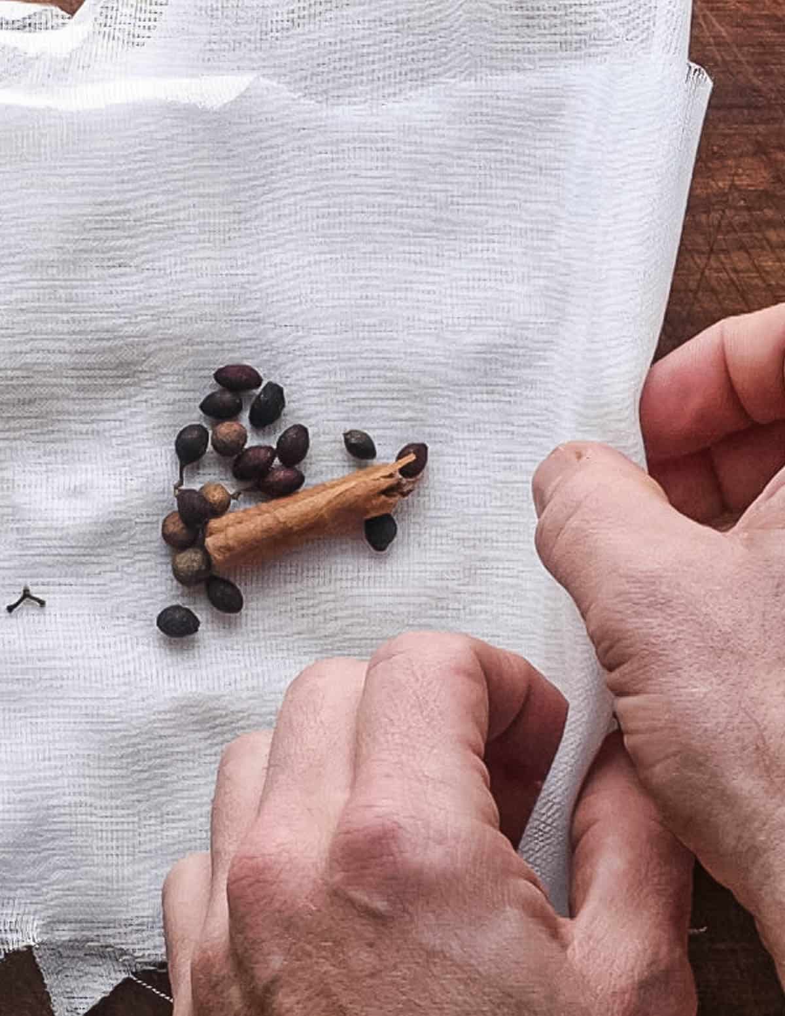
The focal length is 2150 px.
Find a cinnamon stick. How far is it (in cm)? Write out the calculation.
Pixel: (306, 514)
Endpoints: (209, 551), (417, 477)
Size in the image = sqrt((417 - 209)^2 + (551 - 477)^2) = 221 px
True size: about 4.0 cm
Distance from the camera = focal length * true size / size in the image = 2150 * 4.0 / 221 = 38.9 cm
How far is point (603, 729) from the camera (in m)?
0.35
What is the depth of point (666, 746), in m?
0.30
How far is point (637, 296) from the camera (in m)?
0.38
